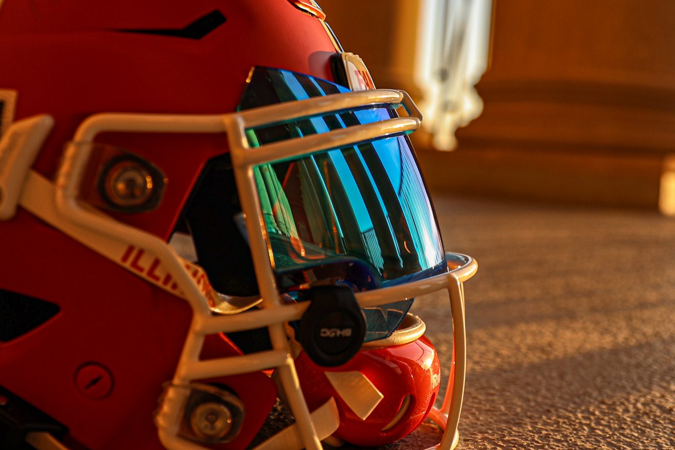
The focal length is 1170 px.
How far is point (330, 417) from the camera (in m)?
0.564
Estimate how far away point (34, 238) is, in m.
0.521
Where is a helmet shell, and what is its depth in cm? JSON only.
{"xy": [67, 83], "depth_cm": 52.1}
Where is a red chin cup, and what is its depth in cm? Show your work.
Location: (389, 379)
Opposite edges: (306, 400), (440, 382)
Span in pixels = √((440 - 306)² + (400 - 382)²) = 135 px
Real span ≈ 6.7 cm
Distance = focal length · real span / span in pixels = 1170 · 6.7 / 135 = 58.1 cm
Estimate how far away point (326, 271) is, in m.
0.548
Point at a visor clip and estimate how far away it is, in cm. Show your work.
Location: (331, 325)
Opposite edges: (330, 365), (332, 284)
Span in pixels = √((332 - 330)² + (365 - 284)²) = 81 px
Real span ≈ 3.6 cm
Distance = focal length · real span / span in pixels = 1170 · 3.6 / 81 = 52.0 cm
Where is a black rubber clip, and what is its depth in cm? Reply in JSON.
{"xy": [8, 424], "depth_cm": 52.4}
